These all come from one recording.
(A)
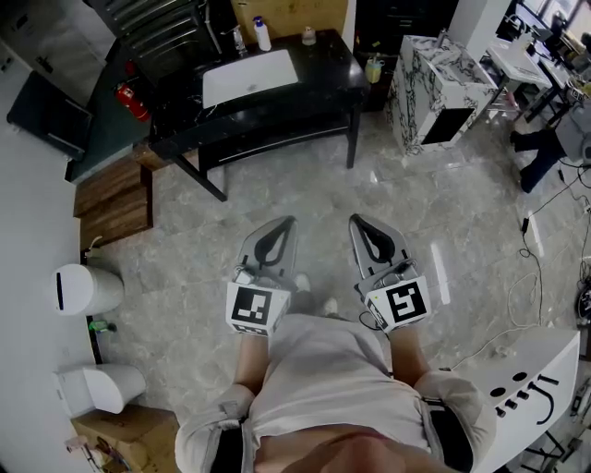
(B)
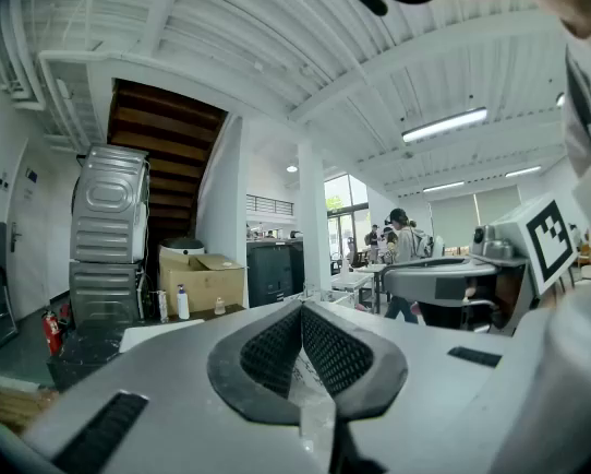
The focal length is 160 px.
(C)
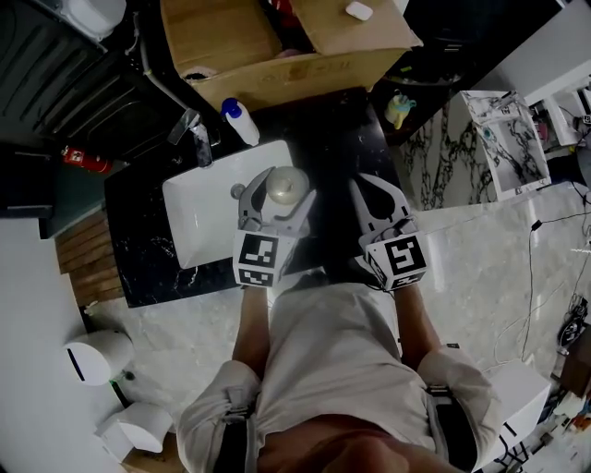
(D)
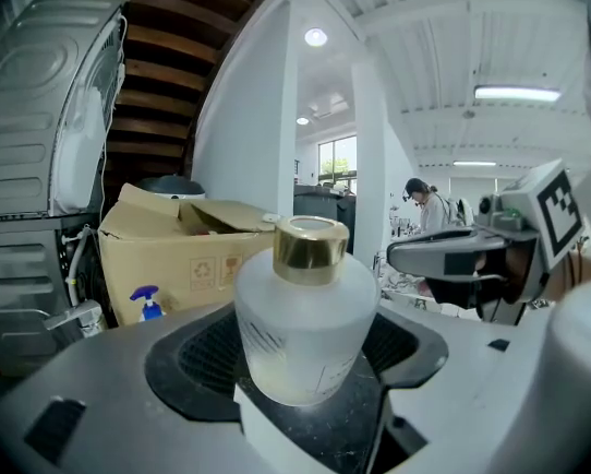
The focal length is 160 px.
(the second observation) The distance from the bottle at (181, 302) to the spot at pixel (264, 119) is 1.9 m.
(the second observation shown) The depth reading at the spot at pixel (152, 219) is 2.2 m.
